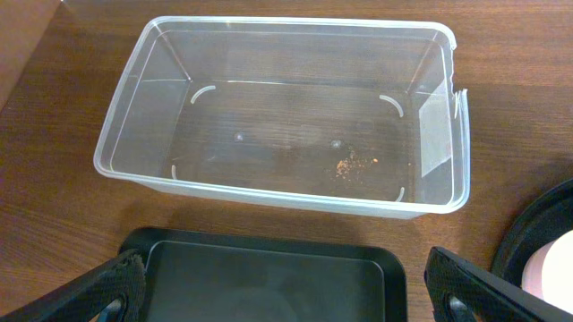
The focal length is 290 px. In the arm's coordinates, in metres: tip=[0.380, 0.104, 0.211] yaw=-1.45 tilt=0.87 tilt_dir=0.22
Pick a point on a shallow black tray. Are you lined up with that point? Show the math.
Shallow black tray: at (221, 277)
Going straight down, the gripper lands at: (311, 279)
Offset right in the image ≈ -0.094 m
Offset up in the image ≈ 0.000 m
Image right, in the arm's axes = (cos(yaw), sin(yaw)) = (cos(-1.45), sin(-1.45)) = (0.121, -0.993)
Image up, in the arm's axes = (-sin(yaw), cos(yaw)) = (0.993, 0.121)
Move = offset right · image right + offset up · image up = -0.094 · (0.121, -0.993) + 0.000 · (0.993, 0.121) = (-0.011, 0.093) m
Target = tip + move = (0.380, 0.104) + (-0.011, 0.093) = (0.369, 0.197) m
Distance to move = √((-0.011)² + 0.093²) = 0.094 m
Lined up (within 0.02 m)? 0.094 ≥ 0.02, so no
